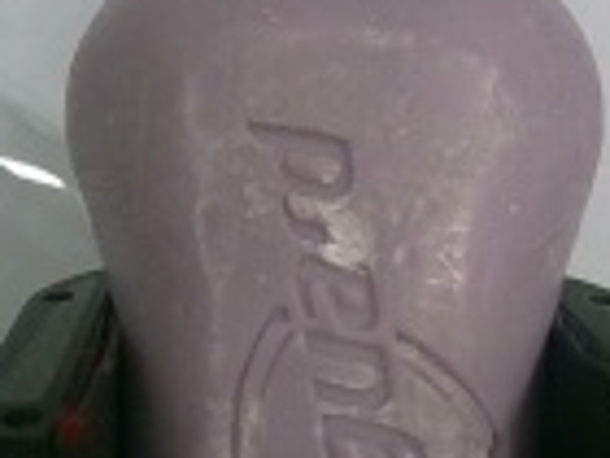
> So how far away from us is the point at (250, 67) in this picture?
The distance from the camera to the point at (250, 67) is 3in.
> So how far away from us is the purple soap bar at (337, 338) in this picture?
The distance from the camera to the purple soap bar at (337, 338) is 3in.
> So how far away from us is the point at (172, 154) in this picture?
The distance from the camera to the point at (172, 154) is 3in.
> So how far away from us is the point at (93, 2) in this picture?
The distance from the camera to the point at (93, 2) is 7in.
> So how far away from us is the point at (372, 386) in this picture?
The distance from the camera to the point at (372, 386) is 3in.
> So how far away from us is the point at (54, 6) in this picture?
The distance from the camera to the point at (54, 6) is 7in.
